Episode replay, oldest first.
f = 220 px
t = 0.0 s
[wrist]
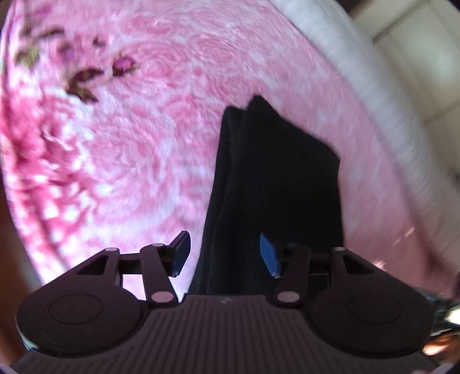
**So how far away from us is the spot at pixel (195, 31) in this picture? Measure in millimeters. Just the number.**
334

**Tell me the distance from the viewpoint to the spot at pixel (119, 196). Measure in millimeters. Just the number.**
194

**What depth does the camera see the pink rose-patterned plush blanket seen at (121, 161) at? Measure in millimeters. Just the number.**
204

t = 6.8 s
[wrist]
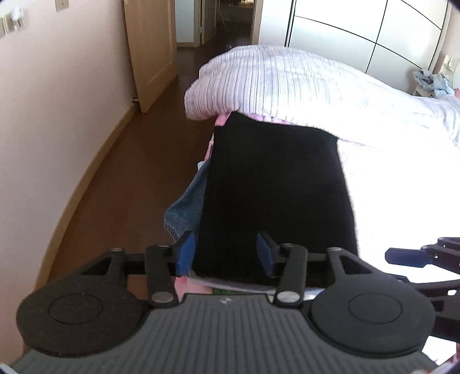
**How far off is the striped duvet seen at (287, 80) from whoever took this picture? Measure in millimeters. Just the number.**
630

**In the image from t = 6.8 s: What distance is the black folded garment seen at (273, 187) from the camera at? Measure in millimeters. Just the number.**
264

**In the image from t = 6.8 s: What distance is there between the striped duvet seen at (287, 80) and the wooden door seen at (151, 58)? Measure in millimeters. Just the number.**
1257

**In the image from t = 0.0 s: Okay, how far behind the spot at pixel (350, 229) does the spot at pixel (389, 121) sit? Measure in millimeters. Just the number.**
139

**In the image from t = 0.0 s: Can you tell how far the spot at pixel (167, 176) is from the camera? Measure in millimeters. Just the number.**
225

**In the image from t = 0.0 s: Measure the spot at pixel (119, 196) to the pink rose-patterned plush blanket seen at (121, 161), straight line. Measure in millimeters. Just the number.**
37

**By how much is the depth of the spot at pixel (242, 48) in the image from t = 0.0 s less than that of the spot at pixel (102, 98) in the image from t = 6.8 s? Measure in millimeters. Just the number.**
697

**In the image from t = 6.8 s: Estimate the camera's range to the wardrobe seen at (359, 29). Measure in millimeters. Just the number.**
1292

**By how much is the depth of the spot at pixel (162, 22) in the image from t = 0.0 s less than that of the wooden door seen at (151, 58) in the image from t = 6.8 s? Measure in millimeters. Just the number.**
1089

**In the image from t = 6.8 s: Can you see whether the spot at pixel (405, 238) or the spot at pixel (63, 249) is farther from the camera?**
spot at pixel (63, 249)

